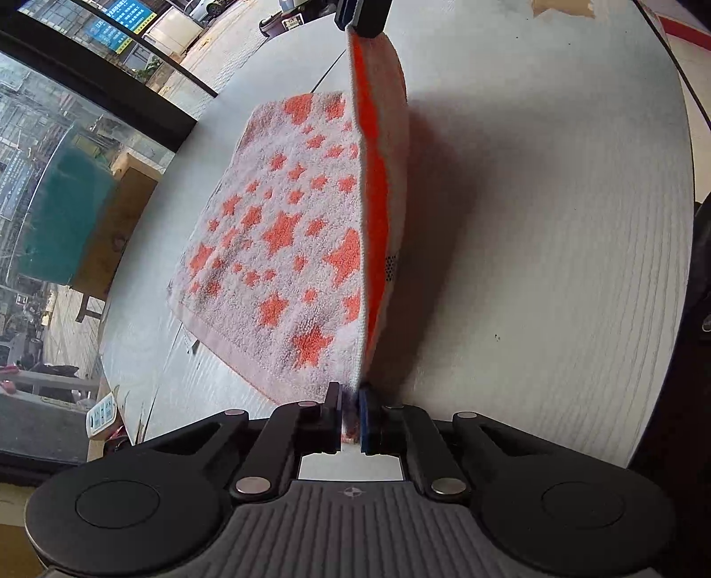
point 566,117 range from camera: 15 cm
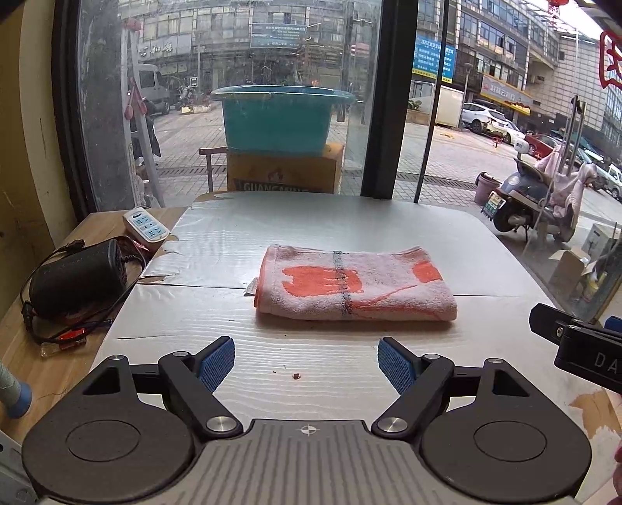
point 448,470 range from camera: 4 cm
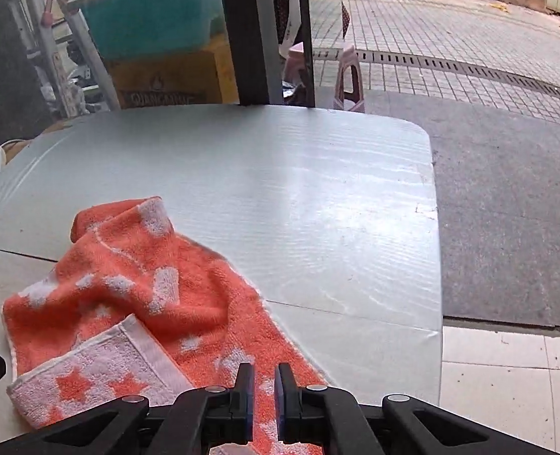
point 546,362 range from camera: 92 cm
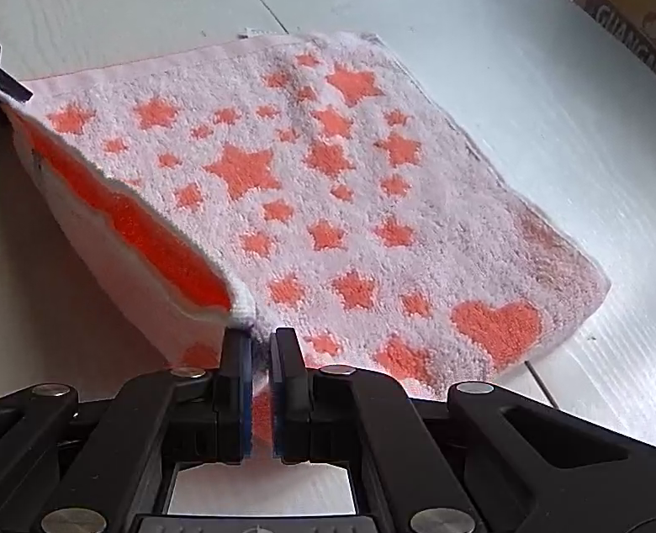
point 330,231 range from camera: 29 cm
